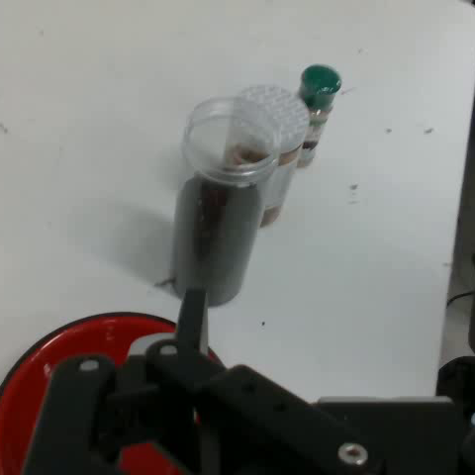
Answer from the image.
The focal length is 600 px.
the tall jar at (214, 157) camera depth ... 37 centimeters
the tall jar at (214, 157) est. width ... 6 centimeters
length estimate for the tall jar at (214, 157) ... 17 centimeters
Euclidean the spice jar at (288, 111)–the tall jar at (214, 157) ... 12 centimeters
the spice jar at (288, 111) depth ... 47 centimeters
